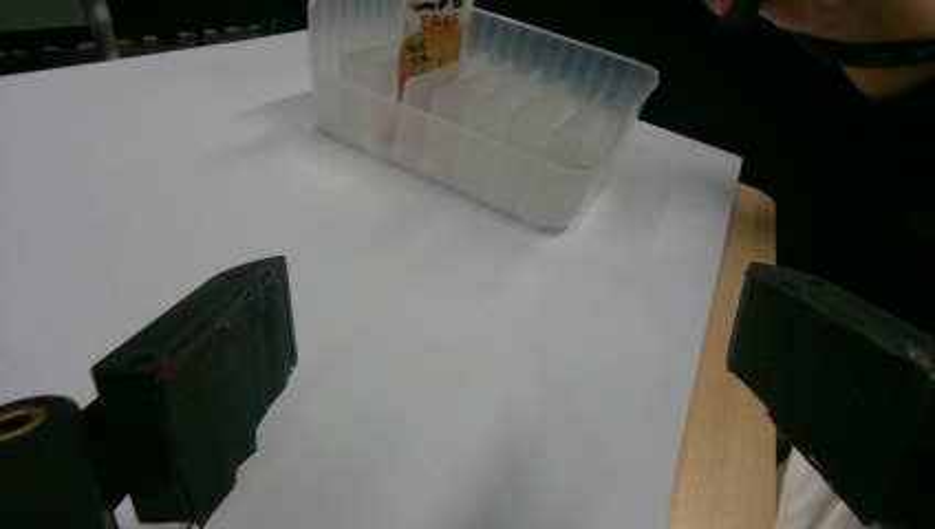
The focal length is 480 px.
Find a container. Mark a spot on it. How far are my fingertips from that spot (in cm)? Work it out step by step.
Where the fingertips would meet: pixel (508, 296), depth ≈ 11.4 cm
Container: pixel (508, 124), depth ≈ 29.8 cm
Forward = object depth - fingertip depth = 29.8 - 11.4 = 18.4 cm
Right of the fingertips ≈ 1.6 cm
Down from the fingertips ≈ -9.5 cm
Straight-line distance = √(forward² + right² + down²) = √(18.4² + 1.6² + (-9.5)²) = 20.8 cm
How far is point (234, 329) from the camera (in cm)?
7.4
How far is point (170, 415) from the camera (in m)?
0.060
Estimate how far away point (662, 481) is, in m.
0.196
